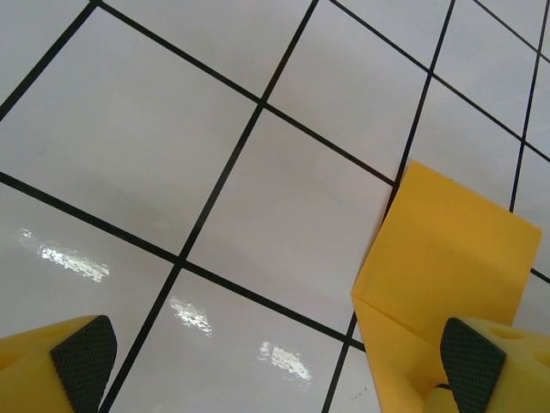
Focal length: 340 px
What's the range from the camera to the paper near column 447, row 249?
About 220 mm.

closer to camera: pixel column 117, row 25 or pixel column 499, row 360?
Pixel column 499, row 360.

Find the distance between pixel column 286, row 237 and the camera.
About 184 mm.

Depth reading at pixel column 206, row 207?
About 172 mm.

Is pixel column 30, row 372 nearer the camera than pixel column 112, row 241, or is it the reverse?
Pixel column 30, row 372.

How far does the camera sit from pixel column 140, row 348?
About 150 mm.

How far does pixel column 206, row 207 sit from pixel column 140, row 348?
About 71 mm.

